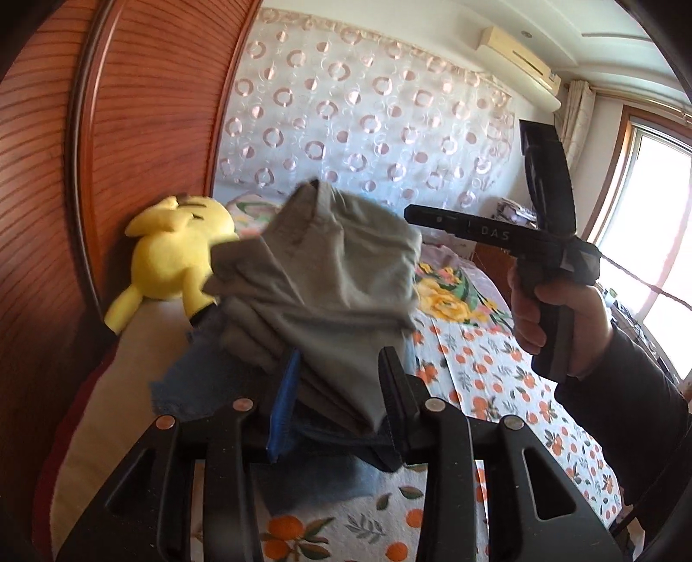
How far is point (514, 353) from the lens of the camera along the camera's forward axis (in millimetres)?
411

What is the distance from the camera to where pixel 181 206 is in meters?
0.583

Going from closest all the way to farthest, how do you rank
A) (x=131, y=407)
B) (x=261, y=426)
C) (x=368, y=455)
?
1. (x=261, y=426)
2. (x=368, y=455)
3. (x=131, y=407)

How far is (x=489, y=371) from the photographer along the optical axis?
1.160ft

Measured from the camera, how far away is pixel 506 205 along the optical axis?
1838 millimetres

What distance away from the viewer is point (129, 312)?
17.22 inches

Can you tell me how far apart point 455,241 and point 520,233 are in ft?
7.030

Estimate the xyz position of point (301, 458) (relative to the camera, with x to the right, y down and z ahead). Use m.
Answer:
(-0.026, 0.114, 0.155)

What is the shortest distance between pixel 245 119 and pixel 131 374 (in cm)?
177.9

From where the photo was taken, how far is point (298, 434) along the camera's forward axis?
144 mm

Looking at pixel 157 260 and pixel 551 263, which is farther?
pixel 157 260

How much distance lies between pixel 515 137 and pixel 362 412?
2418 millimetres

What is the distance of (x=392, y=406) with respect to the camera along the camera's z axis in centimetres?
8.2

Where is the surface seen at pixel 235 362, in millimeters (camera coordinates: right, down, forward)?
(-65, 45, 155)

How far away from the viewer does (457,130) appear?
1.578 m

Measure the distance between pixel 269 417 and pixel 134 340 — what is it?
1.714 ft

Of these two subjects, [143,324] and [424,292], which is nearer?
[143,324]

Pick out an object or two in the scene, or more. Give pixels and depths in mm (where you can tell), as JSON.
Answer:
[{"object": "window", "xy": [649, 225]}, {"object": "orange-print sheet", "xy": [498, 381], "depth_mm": 339}, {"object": "yellow plush toy", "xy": [173, 255], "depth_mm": 457}, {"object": "grey-khaki pants", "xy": [329, 281]}]
